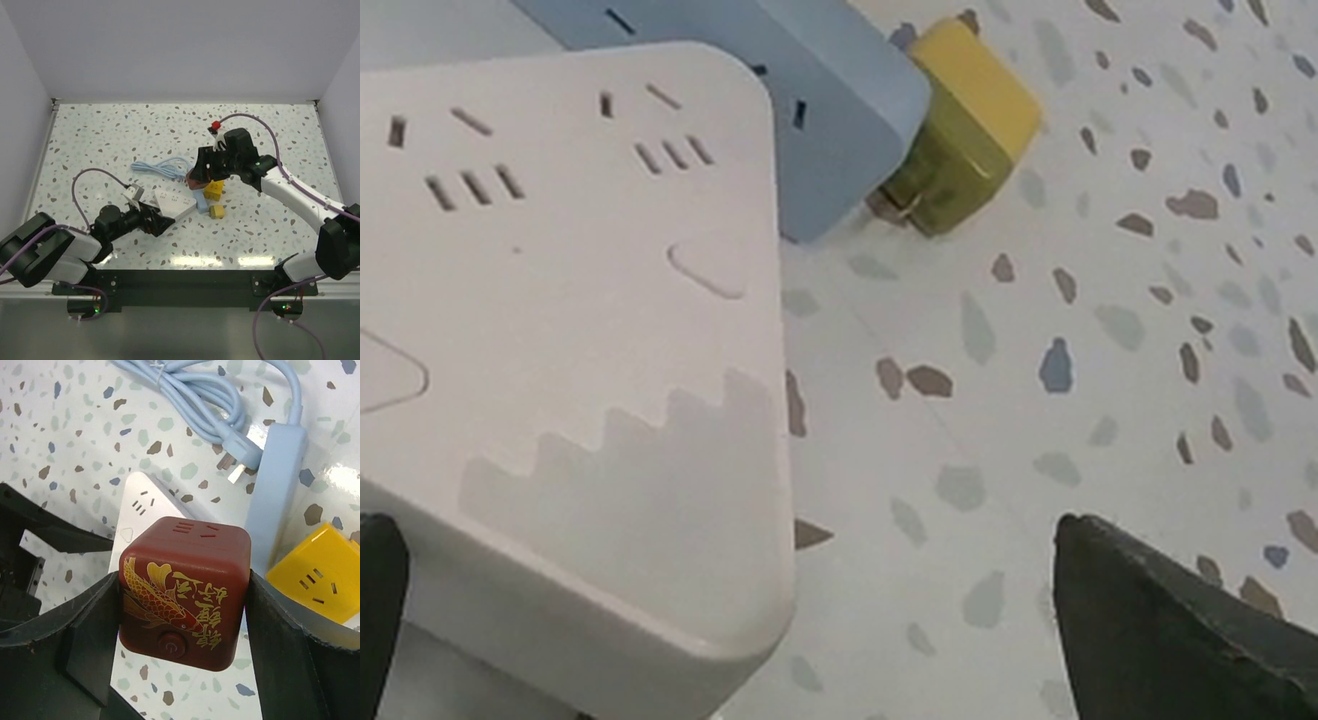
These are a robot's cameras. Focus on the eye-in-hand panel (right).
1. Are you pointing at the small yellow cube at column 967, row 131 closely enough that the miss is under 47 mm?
no
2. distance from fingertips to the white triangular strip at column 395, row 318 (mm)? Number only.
58
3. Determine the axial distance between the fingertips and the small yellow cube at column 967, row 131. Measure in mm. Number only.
145
